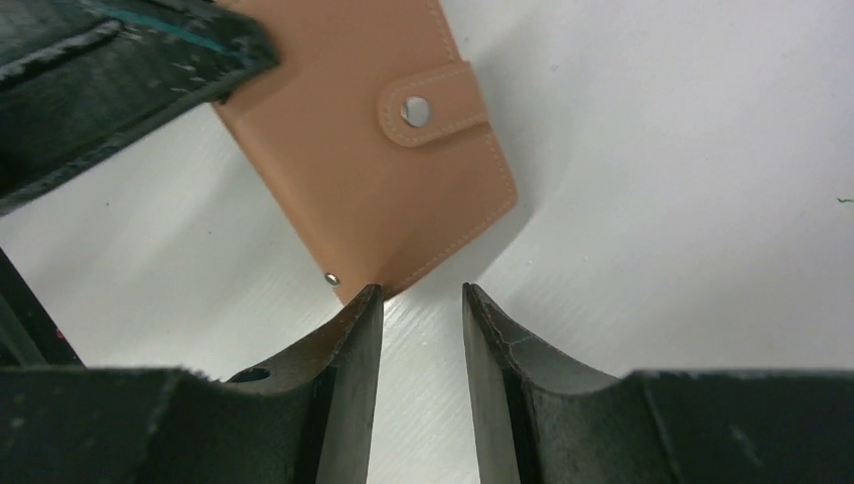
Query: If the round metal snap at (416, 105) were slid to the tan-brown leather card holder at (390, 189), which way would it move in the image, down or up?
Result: down
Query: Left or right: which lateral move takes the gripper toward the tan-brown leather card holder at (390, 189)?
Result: left
